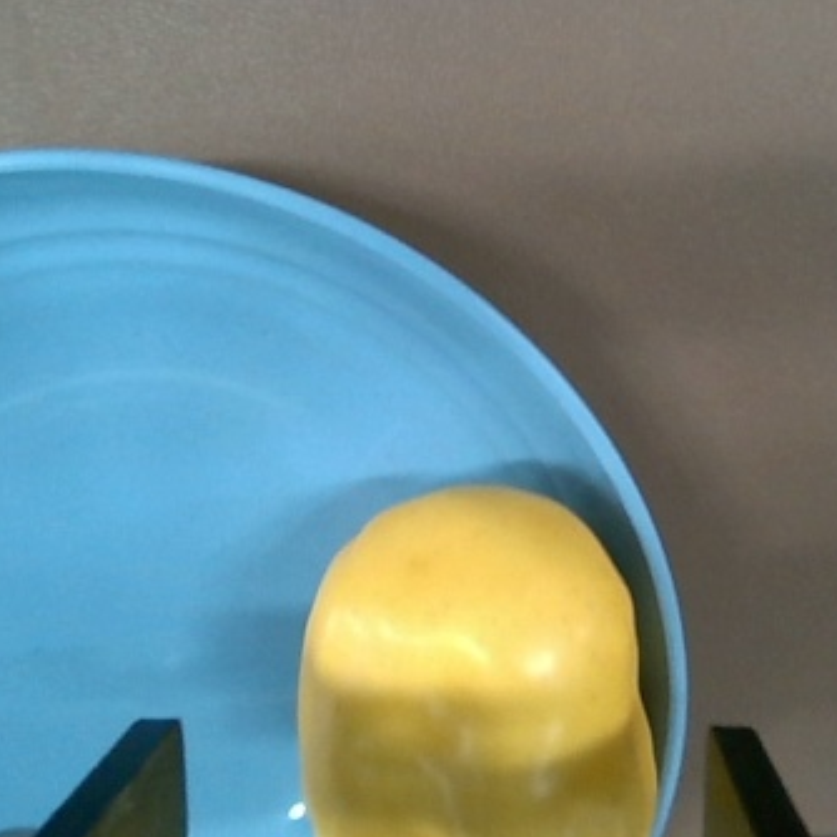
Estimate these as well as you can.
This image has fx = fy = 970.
From the end effector fingertips to the plate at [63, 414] it is 0.093m.
